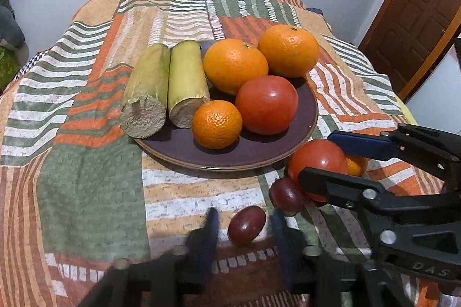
(1) What's the physical length of the dark red plum-like fruit at 247,226? Spell it out.
Solution: Three centimetres
(2) From where this photo was taken, how far away is the dark red plum-like fruit at 247,226? Spell it out.
Solution: Eleven centimetres
(3) how far away is the purple plate at 263,155 from the camera in this shot
Spell it out.
Solution: Fourteen centimetres
